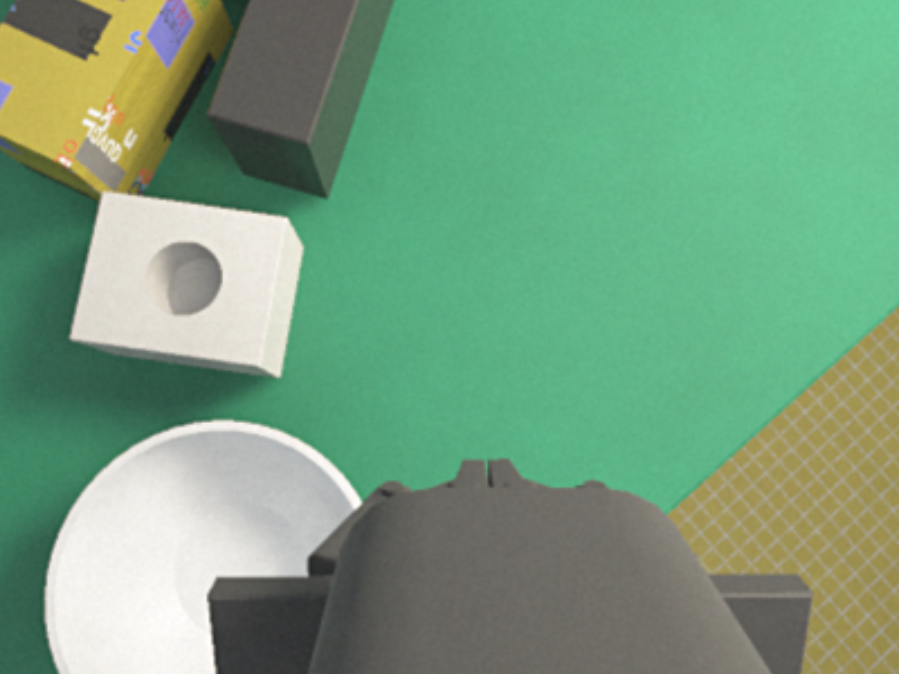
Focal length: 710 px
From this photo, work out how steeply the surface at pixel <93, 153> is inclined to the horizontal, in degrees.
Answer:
about 90°
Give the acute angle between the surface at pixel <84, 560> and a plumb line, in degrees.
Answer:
about 28°
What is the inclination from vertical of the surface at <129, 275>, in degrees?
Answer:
about 90°
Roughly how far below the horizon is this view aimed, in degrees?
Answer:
about 80°
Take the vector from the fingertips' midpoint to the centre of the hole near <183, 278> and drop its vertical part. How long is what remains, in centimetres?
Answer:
about 12.1 cm
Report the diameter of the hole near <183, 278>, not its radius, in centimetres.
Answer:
about 2.8 cm
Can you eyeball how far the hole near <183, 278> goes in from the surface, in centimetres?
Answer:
about 2.3 cm
